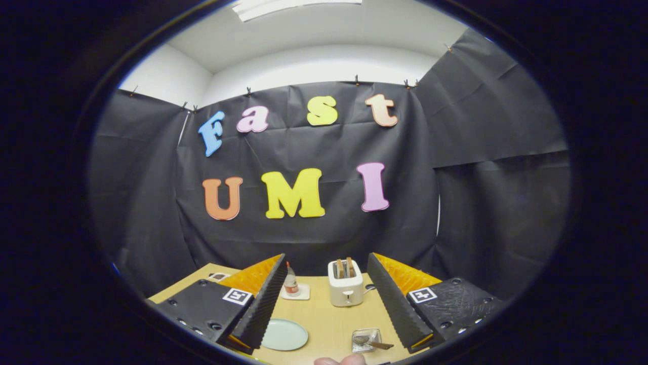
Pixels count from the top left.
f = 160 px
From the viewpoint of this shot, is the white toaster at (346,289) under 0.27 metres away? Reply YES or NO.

NO

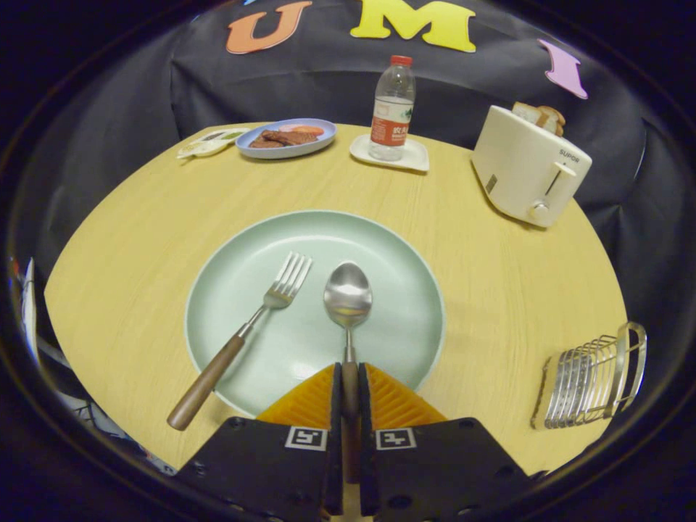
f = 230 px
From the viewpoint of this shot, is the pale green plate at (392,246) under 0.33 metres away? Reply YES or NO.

YES

